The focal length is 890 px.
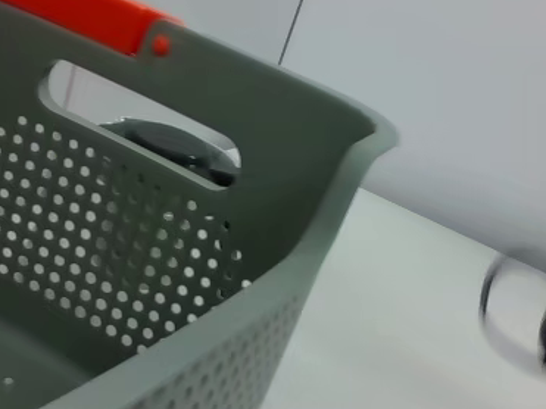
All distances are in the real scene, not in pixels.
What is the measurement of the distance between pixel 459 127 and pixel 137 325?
1.785ft

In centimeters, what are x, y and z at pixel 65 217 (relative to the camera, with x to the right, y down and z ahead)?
(-10.5, 0.6, 44.7)

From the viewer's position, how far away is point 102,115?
0.688m

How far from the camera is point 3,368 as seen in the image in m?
0.446

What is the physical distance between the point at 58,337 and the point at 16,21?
0.532 ft

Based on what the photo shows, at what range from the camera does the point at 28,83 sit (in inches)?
17.25

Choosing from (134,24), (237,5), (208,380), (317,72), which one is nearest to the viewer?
(208,380)

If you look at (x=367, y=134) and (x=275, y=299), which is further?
(x=367, y=134)

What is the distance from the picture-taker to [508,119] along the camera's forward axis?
2.911ft

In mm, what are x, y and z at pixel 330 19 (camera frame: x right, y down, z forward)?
(57, -188, 933)

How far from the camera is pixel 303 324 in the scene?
61.7cm

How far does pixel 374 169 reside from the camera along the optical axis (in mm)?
952

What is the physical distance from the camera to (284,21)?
36.97 inches

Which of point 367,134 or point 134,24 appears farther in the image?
point 134,24

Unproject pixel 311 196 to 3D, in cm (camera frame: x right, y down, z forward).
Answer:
(1.6, -0.3, 38.4)

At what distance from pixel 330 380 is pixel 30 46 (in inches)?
10.74

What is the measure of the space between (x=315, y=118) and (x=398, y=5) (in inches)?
21.88

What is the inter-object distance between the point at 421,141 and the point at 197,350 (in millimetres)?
724

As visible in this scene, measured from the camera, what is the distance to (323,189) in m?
0.379

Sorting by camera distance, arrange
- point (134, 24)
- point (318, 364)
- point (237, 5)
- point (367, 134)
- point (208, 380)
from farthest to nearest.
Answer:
point (237, 5), point (318, 364), point (134, 24), point (367, 134), point (208, 380)

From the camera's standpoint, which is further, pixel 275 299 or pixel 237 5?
pixel 237 5

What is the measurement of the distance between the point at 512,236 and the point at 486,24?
0.678 ft

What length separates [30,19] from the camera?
1.410ft
